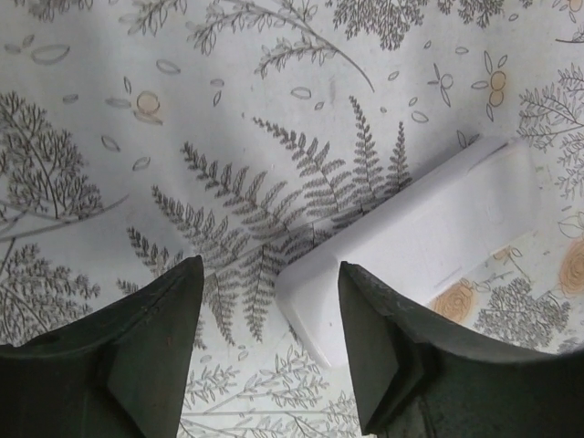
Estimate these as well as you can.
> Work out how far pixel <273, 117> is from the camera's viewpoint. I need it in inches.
6.1in
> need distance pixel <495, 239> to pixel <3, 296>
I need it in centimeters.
21.1cm
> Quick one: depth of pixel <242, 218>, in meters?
0.159m
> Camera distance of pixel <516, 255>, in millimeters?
231mm
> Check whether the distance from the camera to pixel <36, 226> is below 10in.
yes
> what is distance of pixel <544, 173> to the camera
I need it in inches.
8.8in
